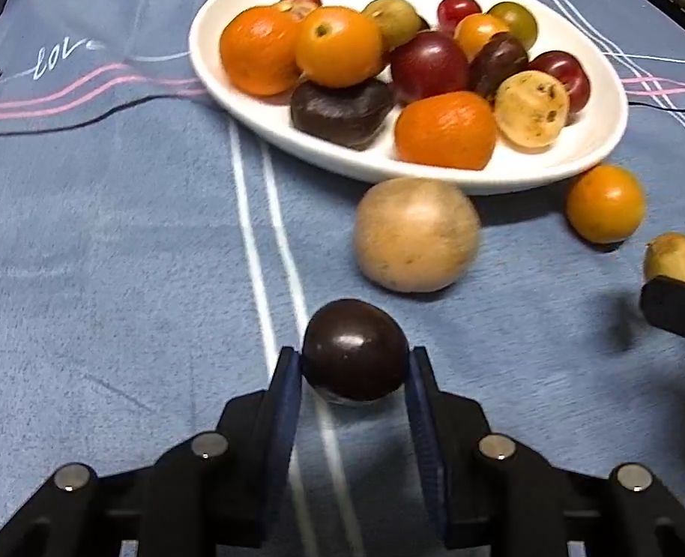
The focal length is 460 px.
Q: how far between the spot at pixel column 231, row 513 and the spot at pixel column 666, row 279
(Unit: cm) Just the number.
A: 14
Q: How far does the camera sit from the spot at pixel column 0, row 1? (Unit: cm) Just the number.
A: 31
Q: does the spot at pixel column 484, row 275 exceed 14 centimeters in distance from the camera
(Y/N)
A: Y
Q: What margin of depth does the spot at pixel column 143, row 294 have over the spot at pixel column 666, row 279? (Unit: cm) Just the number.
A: 4
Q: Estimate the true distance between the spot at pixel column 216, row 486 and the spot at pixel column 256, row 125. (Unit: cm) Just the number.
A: 14
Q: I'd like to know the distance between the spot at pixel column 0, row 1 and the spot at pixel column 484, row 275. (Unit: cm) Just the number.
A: 51
